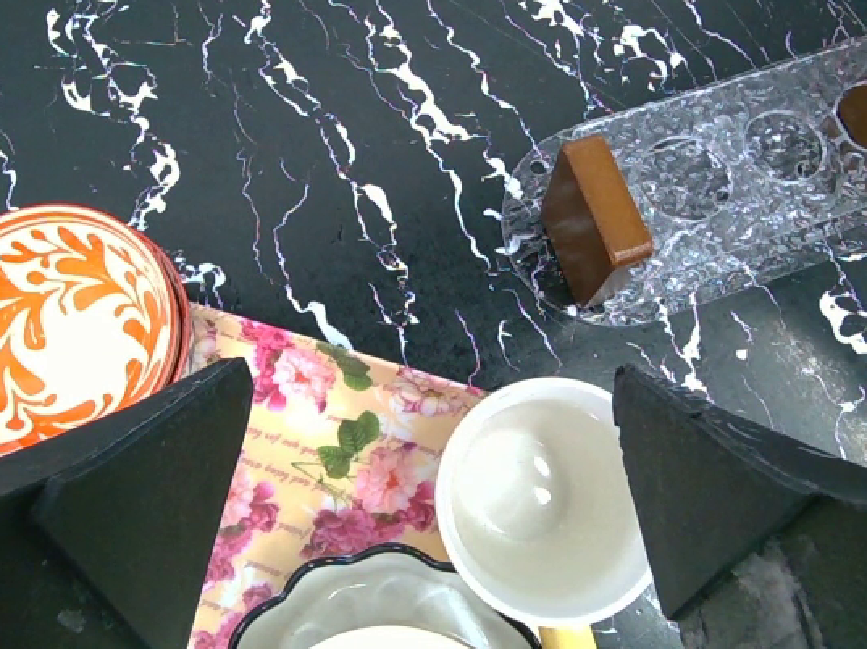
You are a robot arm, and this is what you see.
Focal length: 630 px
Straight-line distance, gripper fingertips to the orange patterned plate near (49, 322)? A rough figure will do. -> about 10 inches
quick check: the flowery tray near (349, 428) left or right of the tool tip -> left
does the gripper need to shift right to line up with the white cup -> yes
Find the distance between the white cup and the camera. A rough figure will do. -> about 11 inches
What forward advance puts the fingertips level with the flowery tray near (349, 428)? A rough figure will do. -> about 3 inches
